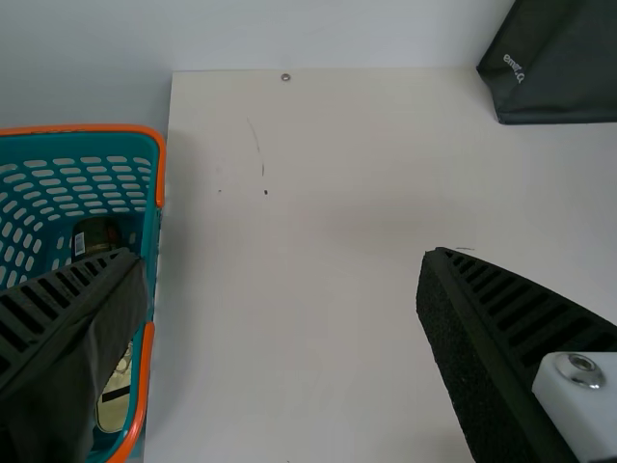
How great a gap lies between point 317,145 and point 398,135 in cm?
12.0

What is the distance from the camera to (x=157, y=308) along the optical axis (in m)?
0.404

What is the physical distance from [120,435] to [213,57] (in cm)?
48.8

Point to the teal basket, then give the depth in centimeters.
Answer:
(150,231), 38.8 centimeters

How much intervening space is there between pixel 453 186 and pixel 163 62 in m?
0.452

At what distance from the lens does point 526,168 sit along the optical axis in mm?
531

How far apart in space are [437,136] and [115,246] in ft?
1.599

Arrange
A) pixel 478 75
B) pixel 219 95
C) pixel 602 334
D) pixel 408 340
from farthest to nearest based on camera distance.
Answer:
1. pixel 478 75
2. pixel 219 95
3. pixel 408 340
4. pixel 602 334

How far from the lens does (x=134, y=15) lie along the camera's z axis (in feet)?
1.589

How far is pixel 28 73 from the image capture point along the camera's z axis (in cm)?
53.7

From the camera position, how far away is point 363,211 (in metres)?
0.478

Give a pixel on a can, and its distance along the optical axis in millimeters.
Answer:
[97, 235], 517 millimeters

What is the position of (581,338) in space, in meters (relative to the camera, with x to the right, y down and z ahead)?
(0.053, 0.022, 0.072)

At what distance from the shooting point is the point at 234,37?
528 mm

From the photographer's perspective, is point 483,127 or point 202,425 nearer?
point 202,425

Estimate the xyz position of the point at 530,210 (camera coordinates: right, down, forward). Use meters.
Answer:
(0.296, -0.020, 0.498)

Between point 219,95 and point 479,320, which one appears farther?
point 219,95

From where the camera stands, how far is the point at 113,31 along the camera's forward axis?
1.635 ft

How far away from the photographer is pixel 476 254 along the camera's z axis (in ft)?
1.522
